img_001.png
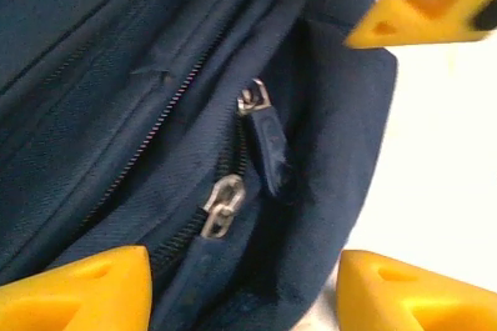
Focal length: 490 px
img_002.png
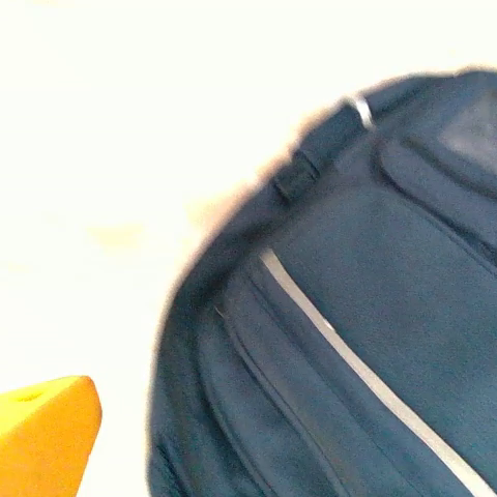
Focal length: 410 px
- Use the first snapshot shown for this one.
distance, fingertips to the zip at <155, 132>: 0.060 metres.
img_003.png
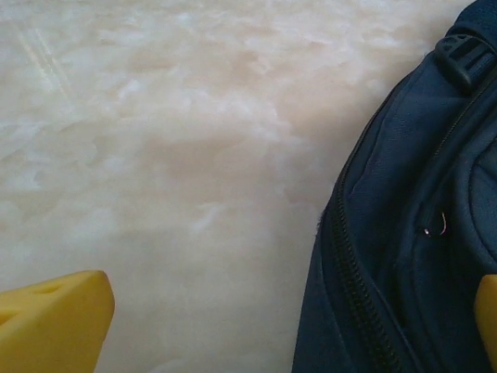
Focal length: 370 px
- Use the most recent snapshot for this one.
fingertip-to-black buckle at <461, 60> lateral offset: Right 0.089 metres.
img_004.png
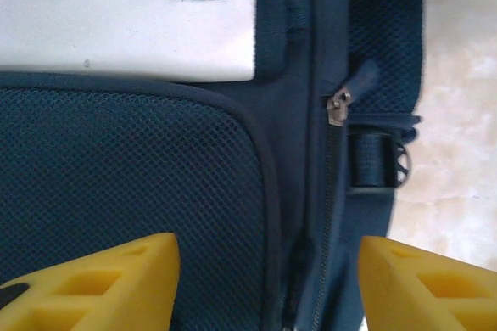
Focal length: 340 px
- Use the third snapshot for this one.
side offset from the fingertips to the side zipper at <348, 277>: Right 0.016 metres.
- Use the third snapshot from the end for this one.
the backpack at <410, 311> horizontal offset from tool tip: Right 0.065 metres.
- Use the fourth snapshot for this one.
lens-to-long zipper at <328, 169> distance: 0.140 metres.
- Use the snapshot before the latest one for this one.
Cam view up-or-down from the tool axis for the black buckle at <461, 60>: Up.
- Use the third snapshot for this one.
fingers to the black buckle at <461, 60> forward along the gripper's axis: 0.127 metres.
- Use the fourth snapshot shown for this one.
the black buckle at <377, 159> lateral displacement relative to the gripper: Right 0.052 metres.
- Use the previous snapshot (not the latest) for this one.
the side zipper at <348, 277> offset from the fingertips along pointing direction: 0.011 metres.
